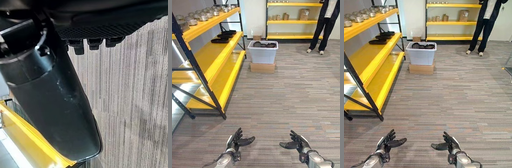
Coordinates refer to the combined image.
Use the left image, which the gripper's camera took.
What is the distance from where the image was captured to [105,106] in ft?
2.849

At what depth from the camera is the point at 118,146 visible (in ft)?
2.732

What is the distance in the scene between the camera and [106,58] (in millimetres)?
815

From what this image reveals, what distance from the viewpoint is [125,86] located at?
0.743 meters

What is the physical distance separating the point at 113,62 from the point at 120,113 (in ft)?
1.014

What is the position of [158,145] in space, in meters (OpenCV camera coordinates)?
(0.367, 0.303, 0.655)

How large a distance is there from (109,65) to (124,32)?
755 mm

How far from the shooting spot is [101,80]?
864 millimetres

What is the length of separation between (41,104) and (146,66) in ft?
2.204

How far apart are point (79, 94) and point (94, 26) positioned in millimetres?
37

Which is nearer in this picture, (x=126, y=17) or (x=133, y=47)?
(x=126, y=17)

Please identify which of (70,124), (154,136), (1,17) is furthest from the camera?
(154,136)

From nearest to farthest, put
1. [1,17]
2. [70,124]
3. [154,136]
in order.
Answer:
[1,17] < [70,124] < [154,136]

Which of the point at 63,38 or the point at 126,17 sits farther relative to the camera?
the point at 63,38

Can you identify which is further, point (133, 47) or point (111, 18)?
point (133, 47)

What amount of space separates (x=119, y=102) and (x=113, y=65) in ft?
0.734

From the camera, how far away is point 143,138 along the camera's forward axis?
27.85 inches

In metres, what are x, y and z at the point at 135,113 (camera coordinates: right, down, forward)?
(0.281, 0.157, 0.717)

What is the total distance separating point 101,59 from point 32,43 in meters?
0.813

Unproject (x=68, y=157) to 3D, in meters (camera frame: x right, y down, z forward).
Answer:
(-0.010, 0.048, 0.085)

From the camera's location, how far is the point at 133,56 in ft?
2.258

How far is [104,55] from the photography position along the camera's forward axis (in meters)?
0.827

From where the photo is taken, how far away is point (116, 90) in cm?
79.1
